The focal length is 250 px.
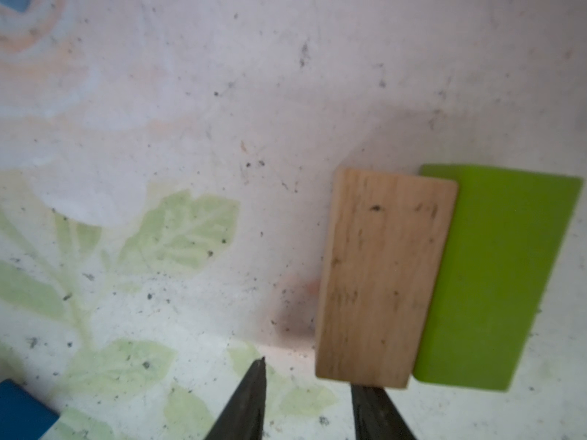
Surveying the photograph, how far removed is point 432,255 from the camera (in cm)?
6.2

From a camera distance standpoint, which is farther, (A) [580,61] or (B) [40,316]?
(B) [40,316]

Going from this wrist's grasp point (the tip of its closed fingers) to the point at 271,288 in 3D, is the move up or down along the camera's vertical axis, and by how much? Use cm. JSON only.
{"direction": "up", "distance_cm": 2.8}

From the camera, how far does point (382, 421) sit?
0.198 feet

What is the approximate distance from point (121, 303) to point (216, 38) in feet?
0.34

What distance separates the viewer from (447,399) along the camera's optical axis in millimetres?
104

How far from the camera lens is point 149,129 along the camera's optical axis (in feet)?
0.31

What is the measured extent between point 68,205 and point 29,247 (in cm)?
2.6

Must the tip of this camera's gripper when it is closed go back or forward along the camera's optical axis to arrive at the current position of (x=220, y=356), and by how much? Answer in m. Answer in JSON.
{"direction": "forward", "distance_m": 0.019}

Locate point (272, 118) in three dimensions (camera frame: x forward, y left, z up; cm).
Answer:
(8.8, 0.7, 3.3)

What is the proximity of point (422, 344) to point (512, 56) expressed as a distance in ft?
0.29

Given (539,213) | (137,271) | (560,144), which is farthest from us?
(137,271)

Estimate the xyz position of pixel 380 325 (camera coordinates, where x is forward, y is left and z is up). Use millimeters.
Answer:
(68, -25, -28)

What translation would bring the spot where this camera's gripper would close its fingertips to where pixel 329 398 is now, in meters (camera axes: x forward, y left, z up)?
(0.018, -0.012, -0.022)

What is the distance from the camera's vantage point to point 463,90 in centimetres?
8.0

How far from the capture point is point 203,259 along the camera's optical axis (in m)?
0.10

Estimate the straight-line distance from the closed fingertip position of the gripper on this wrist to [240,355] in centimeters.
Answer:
3.3

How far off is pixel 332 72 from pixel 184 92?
0.166 ft

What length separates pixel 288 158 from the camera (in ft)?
0.30

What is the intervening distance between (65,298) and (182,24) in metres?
0.11

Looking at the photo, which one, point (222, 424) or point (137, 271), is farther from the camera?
point (137, 271)

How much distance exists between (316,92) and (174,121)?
50 mm

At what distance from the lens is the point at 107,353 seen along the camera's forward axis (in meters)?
0.12

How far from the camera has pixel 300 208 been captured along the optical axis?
0.09 m

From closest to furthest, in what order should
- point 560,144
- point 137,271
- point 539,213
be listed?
1. point 539,213
2. point 560,144
3. point 137,271

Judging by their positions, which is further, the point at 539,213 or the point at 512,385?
the point at 512,385

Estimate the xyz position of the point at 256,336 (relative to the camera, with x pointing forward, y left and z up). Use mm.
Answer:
(106, 16, -47)
